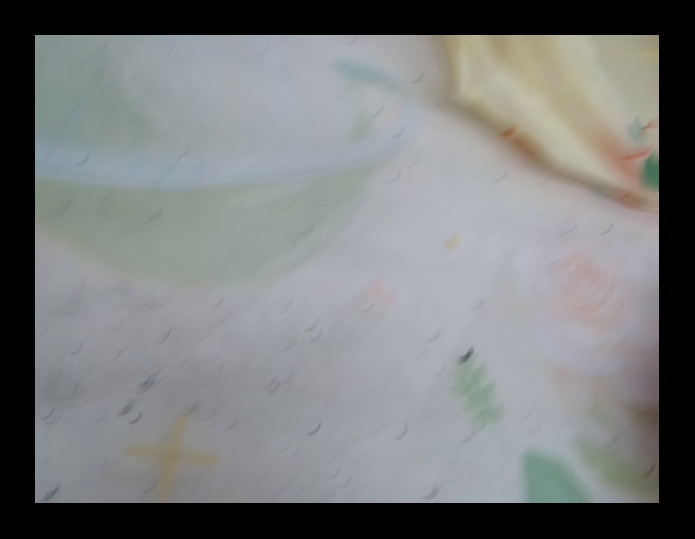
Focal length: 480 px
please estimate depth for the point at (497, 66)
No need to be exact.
11 in

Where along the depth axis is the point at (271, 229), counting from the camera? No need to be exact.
10 in

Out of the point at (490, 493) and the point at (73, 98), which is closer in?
The point at (490, 493)

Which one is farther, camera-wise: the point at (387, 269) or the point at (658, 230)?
The point at (658, 230)

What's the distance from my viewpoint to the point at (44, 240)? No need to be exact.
9 in

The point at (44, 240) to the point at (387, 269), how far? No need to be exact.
6 in

